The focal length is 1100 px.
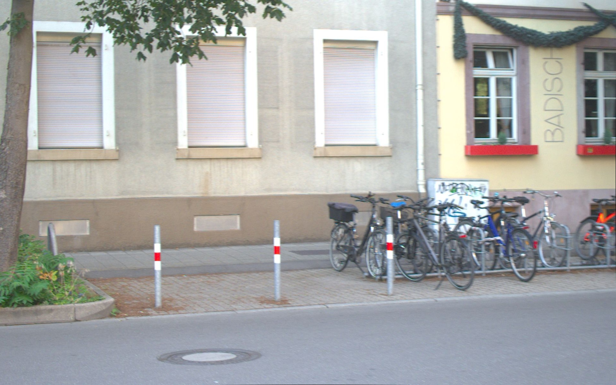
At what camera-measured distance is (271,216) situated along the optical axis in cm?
1934

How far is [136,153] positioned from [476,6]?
22.9 ft

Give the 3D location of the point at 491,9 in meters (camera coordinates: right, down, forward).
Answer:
(3.49, -3.34, 20.62)

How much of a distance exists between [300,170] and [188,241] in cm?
239

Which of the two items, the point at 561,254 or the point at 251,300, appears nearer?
the point at 251,300

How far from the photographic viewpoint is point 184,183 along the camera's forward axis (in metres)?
18.9

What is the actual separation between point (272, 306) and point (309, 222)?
695 cm

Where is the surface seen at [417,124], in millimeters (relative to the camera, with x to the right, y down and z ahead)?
(2064, -1164, 20281)

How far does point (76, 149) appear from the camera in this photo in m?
18.3

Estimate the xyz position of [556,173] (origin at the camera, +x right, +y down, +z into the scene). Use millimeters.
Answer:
(4853, -296, 21283)

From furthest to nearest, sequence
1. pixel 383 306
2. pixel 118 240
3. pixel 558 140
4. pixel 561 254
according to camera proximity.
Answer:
1. pixel 558 140
2. pixel 118 240
3. pixel 561 254
4. pixel 383 306

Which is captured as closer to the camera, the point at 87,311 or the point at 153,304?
the point at 87,311

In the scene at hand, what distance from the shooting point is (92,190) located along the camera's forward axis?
18.4m

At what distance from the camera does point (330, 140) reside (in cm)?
1976

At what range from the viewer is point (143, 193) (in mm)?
18686

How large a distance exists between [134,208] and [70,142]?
154cm

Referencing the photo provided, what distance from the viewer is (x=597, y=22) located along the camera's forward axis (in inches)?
848

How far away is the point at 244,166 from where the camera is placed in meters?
19.2

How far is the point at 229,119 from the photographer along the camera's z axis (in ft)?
63.3

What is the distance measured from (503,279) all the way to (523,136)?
22.0ft

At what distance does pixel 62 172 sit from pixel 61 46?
209 cm

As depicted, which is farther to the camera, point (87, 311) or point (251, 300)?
point (251, 300)

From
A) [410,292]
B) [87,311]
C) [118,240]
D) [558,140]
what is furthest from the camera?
[558,140]
